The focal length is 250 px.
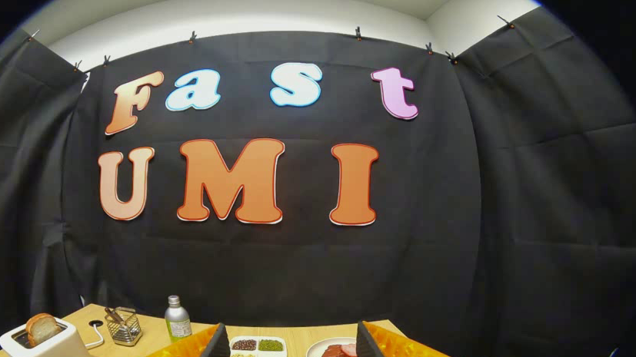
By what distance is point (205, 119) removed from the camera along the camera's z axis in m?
0.855

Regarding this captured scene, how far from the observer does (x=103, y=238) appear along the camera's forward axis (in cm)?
76.1

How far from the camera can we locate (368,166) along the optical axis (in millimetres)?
871

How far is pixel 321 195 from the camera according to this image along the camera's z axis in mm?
834

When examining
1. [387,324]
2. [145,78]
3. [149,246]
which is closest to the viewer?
[387,324]

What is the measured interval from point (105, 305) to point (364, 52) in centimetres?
177.9

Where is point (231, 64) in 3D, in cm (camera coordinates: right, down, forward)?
(-33.7, -56.8, 91.0)

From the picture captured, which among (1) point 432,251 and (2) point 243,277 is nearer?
(2) point 243,277

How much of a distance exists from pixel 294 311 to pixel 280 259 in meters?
0.226

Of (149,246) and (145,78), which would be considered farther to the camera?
(145,78)

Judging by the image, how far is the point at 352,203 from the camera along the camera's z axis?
0.840 meters

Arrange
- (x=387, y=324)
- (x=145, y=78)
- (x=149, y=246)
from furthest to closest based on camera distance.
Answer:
1. (x=145, y=78)
2. (x=149, y=246)
3. (x=387, y=324)

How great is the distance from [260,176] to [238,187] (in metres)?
0.087

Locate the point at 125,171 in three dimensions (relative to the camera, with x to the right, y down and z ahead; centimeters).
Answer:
(-76.2, -7.5, 80.6)

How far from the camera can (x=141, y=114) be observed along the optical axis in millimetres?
851

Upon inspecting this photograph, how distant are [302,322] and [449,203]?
0.748 m

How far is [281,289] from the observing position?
0.765 metres

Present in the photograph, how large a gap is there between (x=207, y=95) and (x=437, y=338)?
4.789ft

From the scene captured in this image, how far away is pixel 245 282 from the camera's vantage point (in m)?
0.760

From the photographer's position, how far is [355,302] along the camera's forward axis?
0.781 metres

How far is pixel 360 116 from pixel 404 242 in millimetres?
544

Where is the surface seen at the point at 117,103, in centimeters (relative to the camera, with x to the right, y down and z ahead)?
(-90.3, -47.3, 85.7)

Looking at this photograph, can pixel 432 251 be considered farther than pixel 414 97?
No
